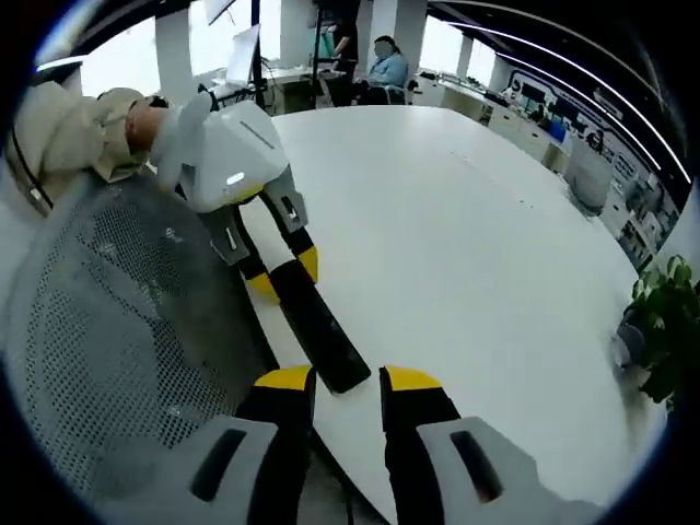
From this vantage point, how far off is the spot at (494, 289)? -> 10.8 in
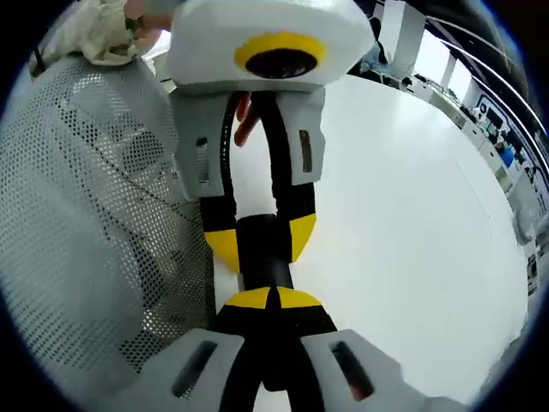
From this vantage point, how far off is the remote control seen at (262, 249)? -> 5.7 in
